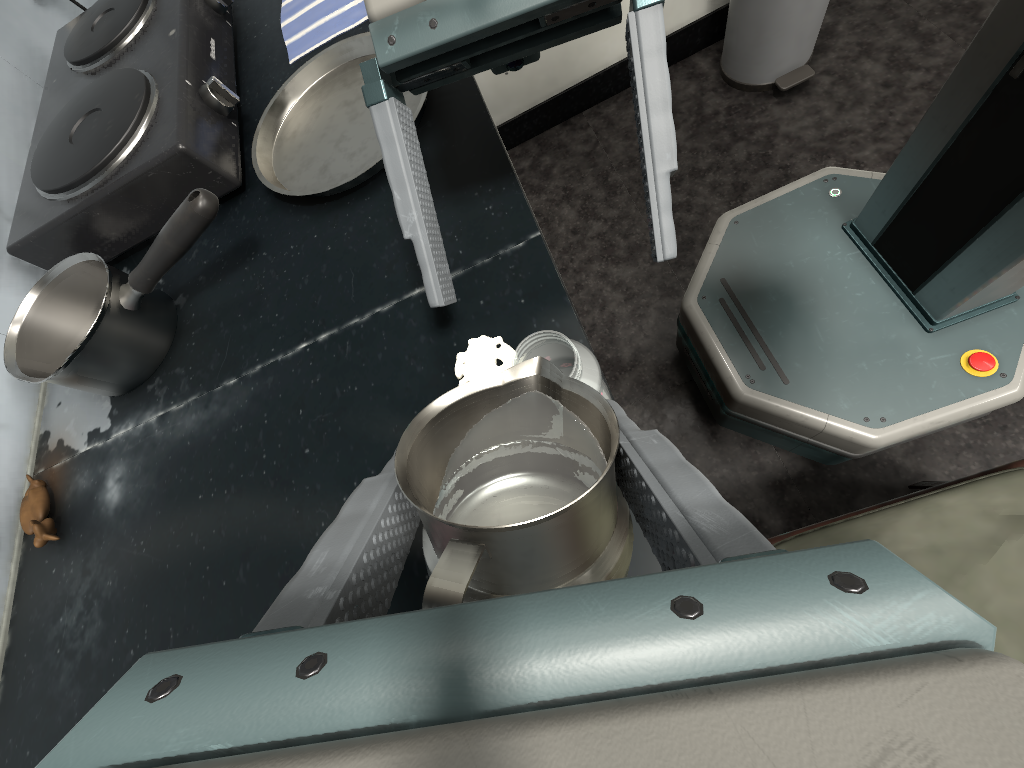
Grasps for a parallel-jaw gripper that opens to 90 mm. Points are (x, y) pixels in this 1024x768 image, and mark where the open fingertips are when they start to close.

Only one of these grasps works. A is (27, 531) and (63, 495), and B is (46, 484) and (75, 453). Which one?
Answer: A

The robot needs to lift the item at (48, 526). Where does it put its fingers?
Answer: [[25, 549], [67, 481]]

